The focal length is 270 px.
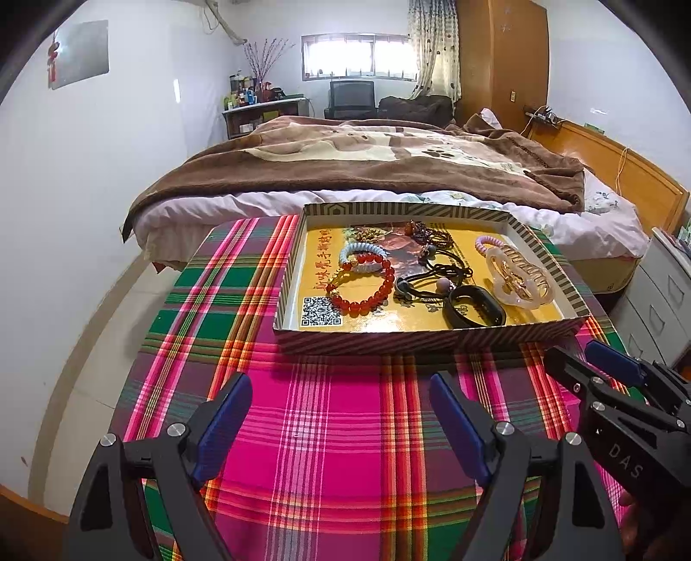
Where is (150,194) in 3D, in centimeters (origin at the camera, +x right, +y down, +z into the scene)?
(-53.2, -29.8, 54.7)

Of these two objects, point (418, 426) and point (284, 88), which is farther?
point (284, 88)

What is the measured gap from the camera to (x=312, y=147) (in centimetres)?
82.3

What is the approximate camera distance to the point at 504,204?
605 mm

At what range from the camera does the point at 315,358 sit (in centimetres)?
22.1

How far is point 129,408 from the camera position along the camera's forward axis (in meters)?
0.17

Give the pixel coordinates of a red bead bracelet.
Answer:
(365, 285)

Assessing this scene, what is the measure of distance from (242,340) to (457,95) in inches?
110.26

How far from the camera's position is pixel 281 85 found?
193.1cm

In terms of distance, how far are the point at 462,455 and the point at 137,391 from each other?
0.869 ft

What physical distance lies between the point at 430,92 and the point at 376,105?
575 mm

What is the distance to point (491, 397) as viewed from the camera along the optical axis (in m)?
0.18

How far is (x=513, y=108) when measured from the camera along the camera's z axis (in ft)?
4.26

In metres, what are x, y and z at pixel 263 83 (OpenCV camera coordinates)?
(-0.779, -2.158, 1.856)

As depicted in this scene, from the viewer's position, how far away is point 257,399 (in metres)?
0.19

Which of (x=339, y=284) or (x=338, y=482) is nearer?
(x=338, y=482)

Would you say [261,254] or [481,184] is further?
[481,184]

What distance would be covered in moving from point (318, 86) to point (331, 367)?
2.81 m
